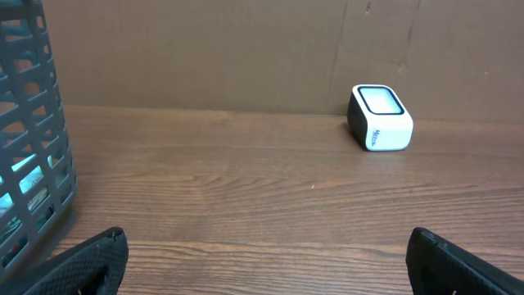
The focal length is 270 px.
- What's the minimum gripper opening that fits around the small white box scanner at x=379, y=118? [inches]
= 4.6
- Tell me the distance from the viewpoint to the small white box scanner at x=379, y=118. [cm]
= 47.2
